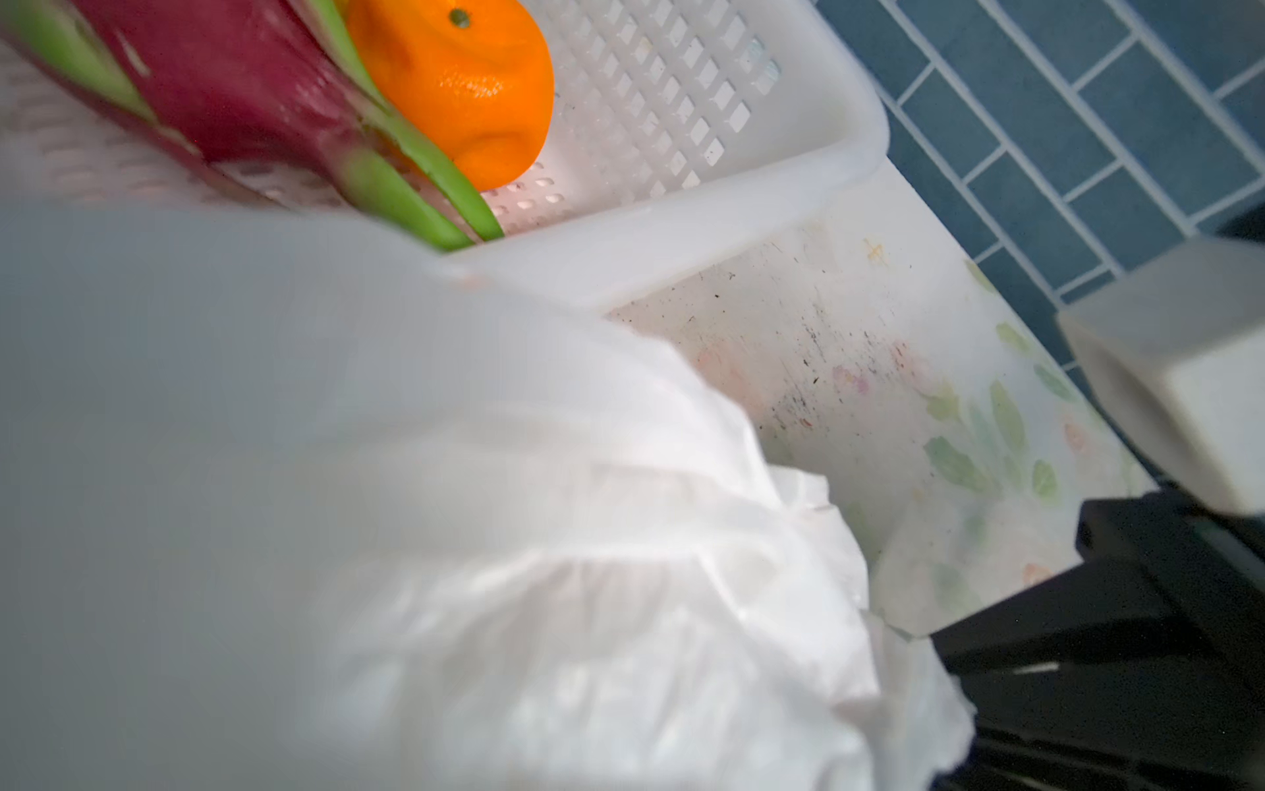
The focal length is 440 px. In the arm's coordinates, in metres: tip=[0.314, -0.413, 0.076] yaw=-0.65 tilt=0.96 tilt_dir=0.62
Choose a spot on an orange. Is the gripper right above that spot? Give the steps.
Orange: at (458, 64)
Where the gripper would land: (535, 676)
Offset right in the picture ≈ -0.054 m
Offset up in the picture ≈ 0.182 m
Picture right, in the arm's axes = (cos(yaw), sin(yaw)) = (cos(-0.65), sin(-0.65)) = (0.796, -0.605)
Picture up, in the arm's axes = (-sin(yaw), cos(yaw)) = (0.605, 0.796)
Move = offset right × picture right + offset up × picture up = -0.054 × (0.796, -0.605) + 0.182 × (0.605, 0.796) = (0.067, 0.178) m
Goal = tip + move = (0.314, -0.413) + (0.067, 0.178) = (0.381, -0.235) m
Distance to move = √(0.067² + 0.178²) = 0.190 m
Lined up (within 0.02 m)? 0.190 ≥ 0.02, so no
